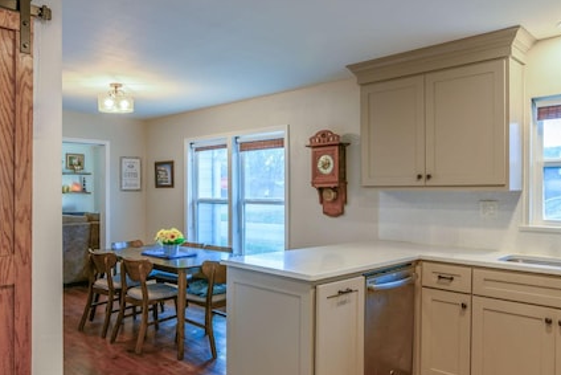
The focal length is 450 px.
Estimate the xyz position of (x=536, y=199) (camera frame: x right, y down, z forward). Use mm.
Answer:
(1724, 83, 3142)

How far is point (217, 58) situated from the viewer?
344cm

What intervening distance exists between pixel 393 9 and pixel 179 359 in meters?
2.84

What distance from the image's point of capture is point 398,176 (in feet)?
11.1

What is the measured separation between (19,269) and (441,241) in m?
2.91

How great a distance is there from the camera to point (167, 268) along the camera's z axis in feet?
11.7

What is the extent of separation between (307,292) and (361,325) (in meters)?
0.50

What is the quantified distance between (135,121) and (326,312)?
488 centimetres

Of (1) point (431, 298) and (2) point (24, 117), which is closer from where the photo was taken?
(2) point (24, 117)

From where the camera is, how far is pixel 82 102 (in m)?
5.03

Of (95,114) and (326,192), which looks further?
(95,114)

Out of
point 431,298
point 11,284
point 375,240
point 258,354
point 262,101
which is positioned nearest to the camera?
point 11,284

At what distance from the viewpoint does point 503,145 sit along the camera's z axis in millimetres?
2908

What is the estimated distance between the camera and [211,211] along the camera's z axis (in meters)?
5.71

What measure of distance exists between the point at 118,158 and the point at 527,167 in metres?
4.90

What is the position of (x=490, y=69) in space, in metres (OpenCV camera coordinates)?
(1.34, -0.75, 2.98)

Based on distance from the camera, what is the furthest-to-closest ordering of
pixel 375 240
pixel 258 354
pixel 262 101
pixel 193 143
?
pixel 193 143
pixel 262 101
pixel 375 240
pixel 258 354

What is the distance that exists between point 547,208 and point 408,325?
123cm

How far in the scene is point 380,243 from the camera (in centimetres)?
366

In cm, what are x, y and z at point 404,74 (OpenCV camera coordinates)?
(90, -82, 336)

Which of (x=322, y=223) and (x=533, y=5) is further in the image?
(x=322, y=223)

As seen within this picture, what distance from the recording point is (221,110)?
5.34 m

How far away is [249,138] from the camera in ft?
16.7
